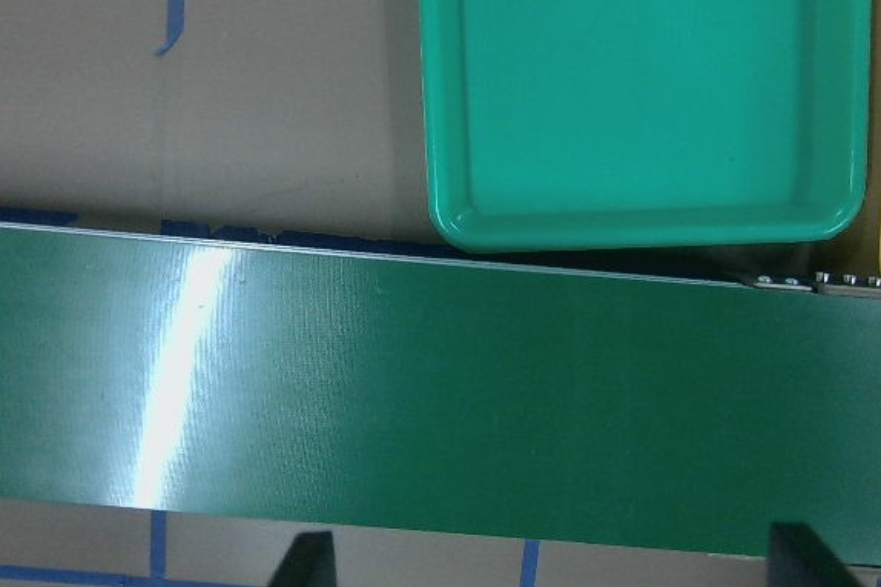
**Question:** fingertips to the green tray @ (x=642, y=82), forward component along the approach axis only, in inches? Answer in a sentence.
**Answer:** The gripper's remaining advance to be level with the green tray @ (x=642, y=82) is 11.1 in.

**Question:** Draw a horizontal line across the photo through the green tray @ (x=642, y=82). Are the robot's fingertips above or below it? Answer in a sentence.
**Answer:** In the photo, the robot's fingertips are below the green tray @ (x=642, y=82).

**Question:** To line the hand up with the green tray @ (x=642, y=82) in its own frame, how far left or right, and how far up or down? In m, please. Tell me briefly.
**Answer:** Move 0.075 m right and 0.148 m up.

